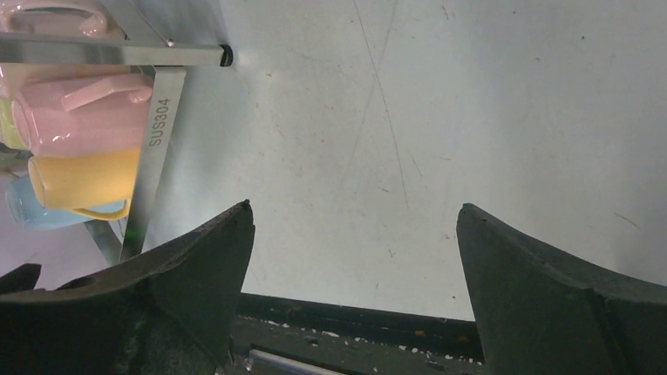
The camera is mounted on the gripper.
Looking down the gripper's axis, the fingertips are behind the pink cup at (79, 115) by 17.5 centimeters.
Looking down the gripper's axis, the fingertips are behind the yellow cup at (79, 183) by 15.5 centimeters.
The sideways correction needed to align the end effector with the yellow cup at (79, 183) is 29.7 centimeters left.
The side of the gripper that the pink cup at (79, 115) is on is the left.
